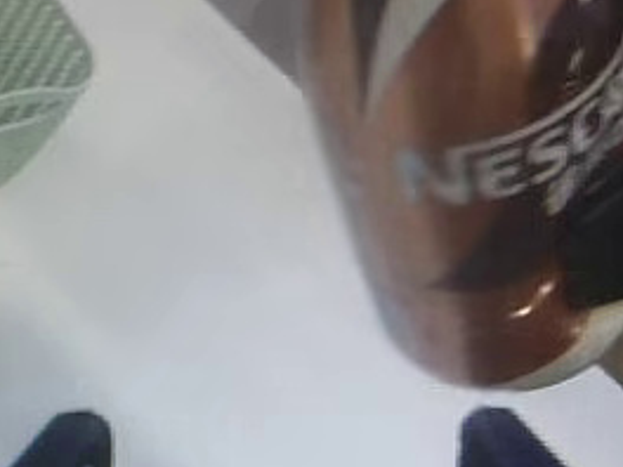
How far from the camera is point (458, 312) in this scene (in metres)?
0.195

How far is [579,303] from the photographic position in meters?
0.199

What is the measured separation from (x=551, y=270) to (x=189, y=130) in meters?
0.596

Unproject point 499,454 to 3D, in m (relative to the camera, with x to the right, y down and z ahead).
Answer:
(0.017, 0.020, 0.107)

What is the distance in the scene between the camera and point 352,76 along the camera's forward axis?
0.172 metres

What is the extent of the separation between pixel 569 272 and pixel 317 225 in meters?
0.582

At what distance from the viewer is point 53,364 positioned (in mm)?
572

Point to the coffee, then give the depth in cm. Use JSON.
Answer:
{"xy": [454, 86], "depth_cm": 16.8}

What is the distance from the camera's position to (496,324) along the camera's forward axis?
196mm

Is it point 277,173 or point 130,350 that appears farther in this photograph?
point 277,173

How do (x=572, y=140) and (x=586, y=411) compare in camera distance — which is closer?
(x=572, y=140)

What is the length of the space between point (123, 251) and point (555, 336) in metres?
0.478

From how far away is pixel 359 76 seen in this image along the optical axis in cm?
17.1

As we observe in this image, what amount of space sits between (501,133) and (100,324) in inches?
18.16

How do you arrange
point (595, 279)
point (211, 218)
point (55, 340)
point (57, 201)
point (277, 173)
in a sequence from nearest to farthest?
point (595, 279) → point (55, 340) → point (57, 201) → point (211, 218) → point (277, 173)

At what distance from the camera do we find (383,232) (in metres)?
0.190

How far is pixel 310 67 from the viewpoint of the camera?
0.596 ft

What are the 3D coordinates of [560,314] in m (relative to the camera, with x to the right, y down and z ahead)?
(0.042, 0.014, 0.198)
